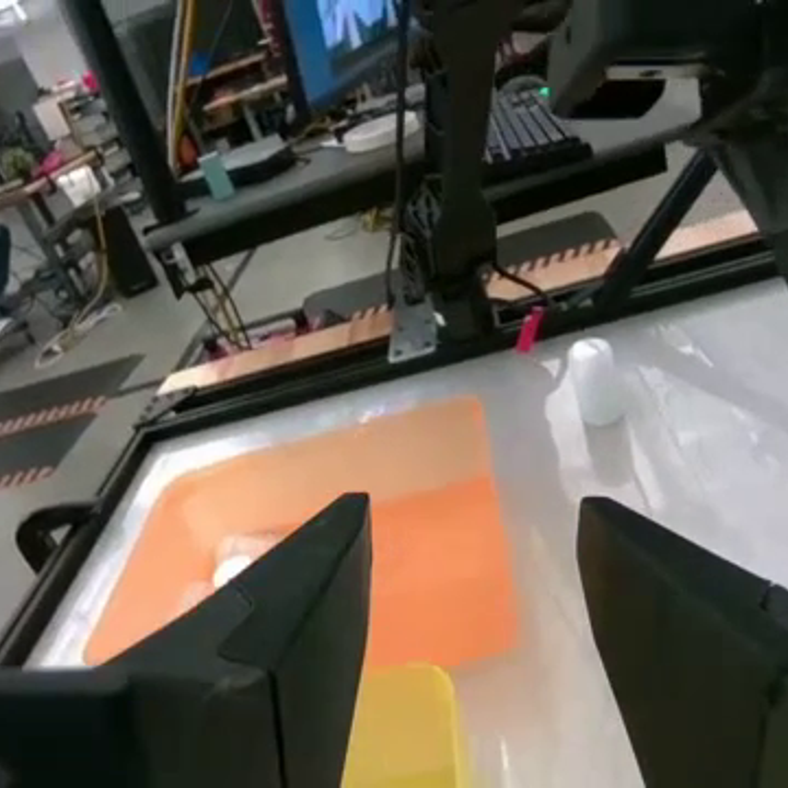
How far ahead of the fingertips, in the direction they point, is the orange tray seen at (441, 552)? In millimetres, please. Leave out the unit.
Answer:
317
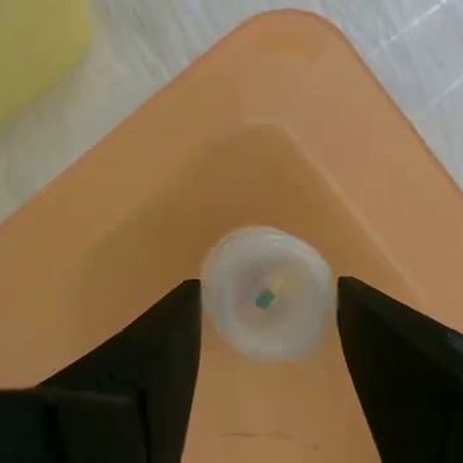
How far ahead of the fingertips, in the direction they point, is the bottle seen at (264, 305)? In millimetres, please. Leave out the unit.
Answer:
37
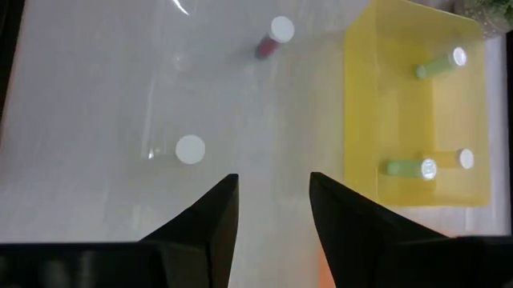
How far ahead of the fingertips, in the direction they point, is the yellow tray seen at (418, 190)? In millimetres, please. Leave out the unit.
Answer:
231
